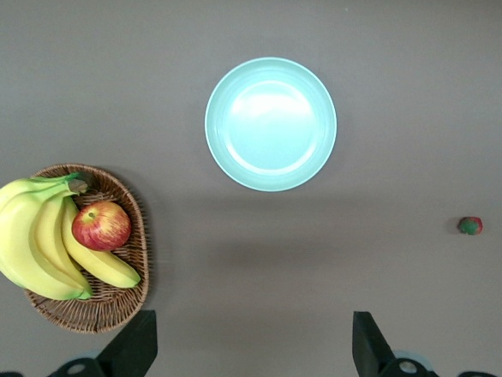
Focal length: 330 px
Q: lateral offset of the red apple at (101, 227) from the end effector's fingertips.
About 24.3 cm to the left.
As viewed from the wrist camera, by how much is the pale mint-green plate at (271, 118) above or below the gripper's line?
Around 14.6 cm up, I think.
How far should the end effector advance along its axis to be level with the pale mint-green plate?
36.6 cm.
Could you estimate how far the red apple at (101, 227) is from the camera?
Roughly 47.5 cm.
